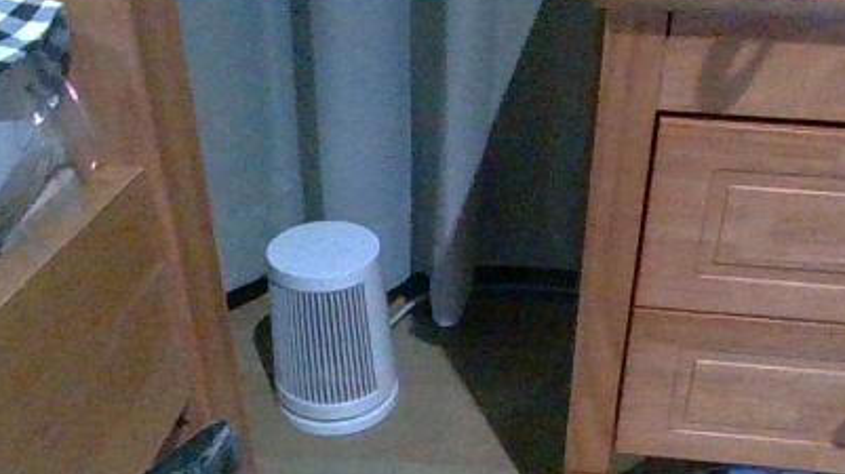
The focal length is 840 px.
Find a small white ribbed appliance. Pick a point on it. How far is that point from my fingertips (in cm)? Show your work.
Where the fingertips would meet: pixel (572, 461), depth ≈ 10.2 cm
Small white ribbed appliance: pixel (331, 325), depth ≈ 82.1 cm
Forward = object depth - fingertip depth = 82.1 - 10.2 = 71.9 cm
Right of the fingertips ≈ -17.1 cm
Down from the fingertips ≈ 1.9 cm
Distance = √(forward² + right² + down²) = √(71.9² + (-17.1)² + 1.9²) = 73.9 cm
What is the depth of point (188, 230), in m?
0.505
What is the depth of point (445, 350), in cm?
99.3
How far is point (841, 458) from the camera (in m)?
0.659
